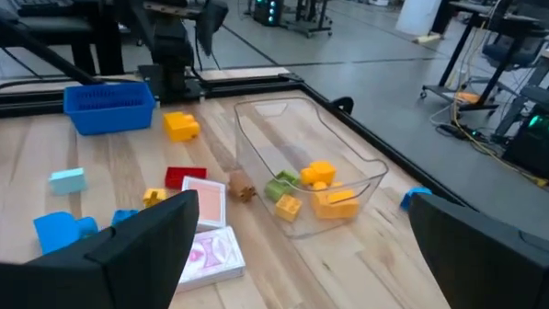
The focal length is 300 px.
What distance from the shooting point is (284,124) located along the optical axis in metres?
0.72

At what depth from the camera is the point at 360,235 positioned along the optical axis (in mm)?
467

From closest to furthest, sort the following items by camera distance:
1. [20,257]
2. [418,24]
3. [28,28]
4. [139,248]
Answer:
[139,248]
[20,257]
[28,28]
[418,24]

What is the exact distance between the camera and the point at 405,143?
2.63 meters

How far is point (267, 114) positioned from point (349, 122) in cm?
20.9

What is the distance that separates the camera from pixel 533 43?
2.91 metres

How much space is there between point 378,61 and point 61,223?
4797 millimetres

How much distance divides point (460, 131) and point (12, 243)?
331.3cm

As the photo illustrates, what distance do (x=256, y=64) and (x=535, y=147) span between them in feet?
9.31

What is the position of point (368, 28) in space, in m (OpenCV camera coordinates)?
(1.801, -2.409, 5.685)

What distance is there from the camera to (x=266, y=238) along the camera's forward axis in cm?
43.8

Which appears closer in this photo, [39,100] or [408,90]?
[39,100]

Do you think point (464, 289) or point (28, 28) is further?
point (28, 28)

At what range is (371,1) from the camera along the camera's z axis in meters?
6.03

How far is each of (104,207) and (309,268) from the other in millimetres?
308

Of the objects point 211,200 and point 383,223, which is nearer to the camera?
point 211,200

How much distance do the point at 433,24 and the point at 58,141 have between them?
20.395 ft

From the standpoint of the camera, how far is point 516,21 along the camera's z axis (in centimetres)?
269.0

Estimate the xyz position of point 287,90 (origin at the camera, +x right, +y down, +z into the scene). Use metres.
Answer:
(0.038, -0.187, 0.878)

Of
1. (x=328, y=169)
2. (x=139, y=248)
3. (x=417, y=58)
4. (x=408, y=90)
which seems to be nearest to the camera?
(x=139, y=248)

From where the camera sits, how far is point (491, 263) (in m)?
0.07

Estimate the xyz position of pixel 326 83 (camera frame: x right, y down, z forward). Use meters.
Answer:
(0.613, -0.832, 3.487)

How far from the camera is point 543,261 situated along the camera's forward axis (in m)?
0.06
